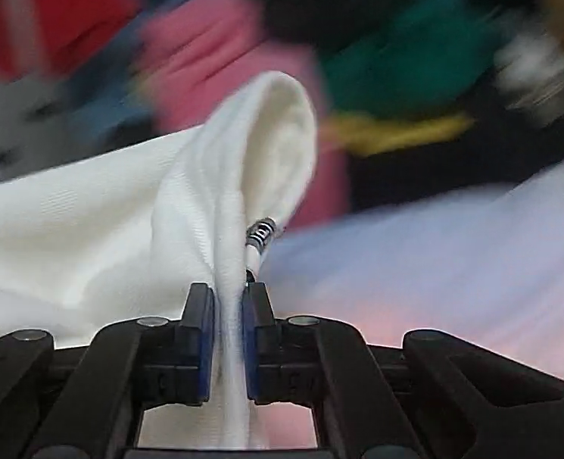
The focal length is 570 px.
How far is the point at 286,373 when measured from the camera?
0.104m

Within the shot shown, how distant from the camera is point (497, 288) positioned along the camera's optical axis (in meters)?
0.280

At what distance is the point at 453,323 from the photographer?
10.38 inches

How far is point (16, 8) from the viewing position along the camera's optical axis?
908 mm

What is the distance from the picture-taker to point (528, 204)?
33.5 cm

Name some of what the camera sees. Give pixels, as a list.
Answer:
- cream-white garment (42, 254)

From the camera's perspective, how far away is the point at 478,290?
11.05 inches

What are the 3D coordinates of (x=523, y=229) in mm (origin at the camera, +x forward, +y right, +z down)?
(315, 143, 3)

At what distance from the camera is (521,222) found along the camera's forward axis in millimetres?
322

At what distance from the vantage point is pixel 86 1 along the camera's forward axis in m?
0.994
